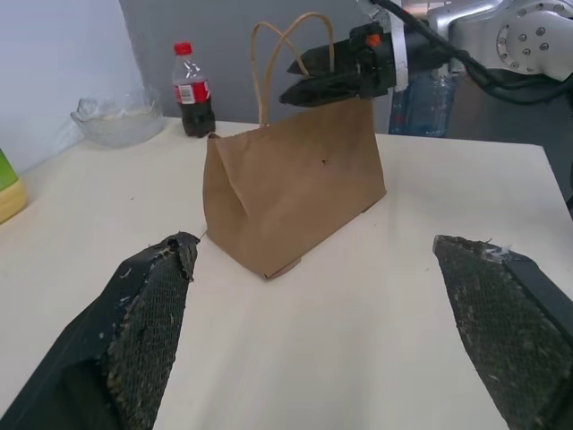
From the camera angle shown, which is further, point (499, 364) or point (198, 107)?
point (198, 107)

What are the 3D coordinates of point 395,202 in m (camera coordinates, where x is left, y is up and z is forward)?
(-0.132, 0.016, 0.427)

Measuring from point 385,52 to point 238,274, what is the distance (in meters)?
0.244

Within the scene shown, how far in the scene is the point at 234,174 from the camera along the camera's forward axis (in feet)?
1.018

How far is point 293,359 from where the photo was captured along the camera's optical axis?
278mm

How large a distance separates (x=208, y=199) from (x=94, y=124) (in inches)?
14.85

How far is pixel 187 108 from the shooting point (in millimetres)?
616

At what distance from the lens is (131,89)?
0.759 metres

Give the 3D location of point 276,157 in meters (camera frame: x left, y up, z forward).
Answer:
(0.010, 0.056, 0.338)

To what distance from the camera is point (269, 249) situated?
0.340 metres

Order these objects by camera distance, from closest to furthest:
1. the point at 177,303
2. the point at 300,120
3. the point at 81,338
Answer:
1. the point at 81,338
2. the point at 177,303
3. the point at 300,120

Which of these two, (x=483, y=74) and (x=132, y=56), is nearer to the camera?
(x=483, y=74)

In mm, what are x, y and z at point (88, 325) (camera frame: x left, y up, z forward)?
(34, -19, 61)

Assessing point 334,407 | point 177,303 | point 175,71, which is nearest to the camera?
point 177,303

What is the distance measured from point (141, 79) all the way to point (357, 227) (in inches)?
25.29

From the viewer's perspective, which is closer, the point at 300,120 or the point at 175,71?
the point at 300,120

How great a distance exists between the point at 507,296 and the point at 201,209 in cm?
41.0

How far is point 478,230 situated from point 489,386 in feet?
1.125

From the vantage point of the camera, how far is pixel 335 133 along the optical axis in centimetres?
37.6

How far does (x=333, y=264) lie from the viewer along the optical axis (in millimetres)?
356

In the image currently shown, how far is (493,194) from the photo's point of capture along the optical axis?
42.5 centimetres

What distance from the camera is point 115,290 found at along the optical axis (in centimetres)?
6.9

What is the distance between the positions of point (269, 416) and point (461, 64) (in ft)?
1.036
